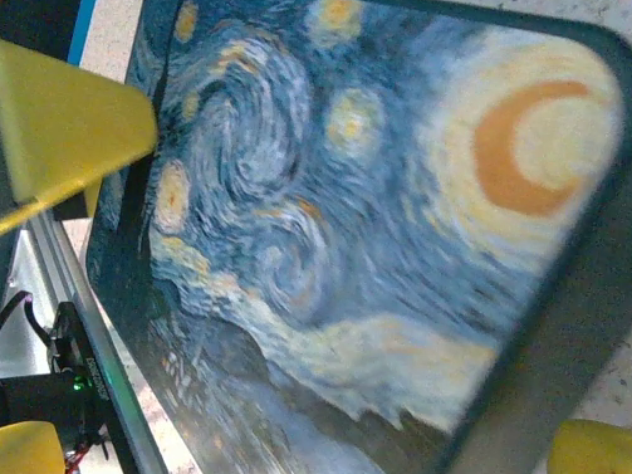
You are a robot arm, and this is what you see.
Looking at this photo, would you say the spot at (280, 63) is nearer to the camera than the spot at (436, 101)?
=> no
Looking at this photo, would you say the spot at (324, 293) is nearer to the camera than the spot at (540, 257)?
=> no
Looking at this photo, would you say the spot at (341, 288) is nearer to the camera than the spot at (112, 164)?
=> yes
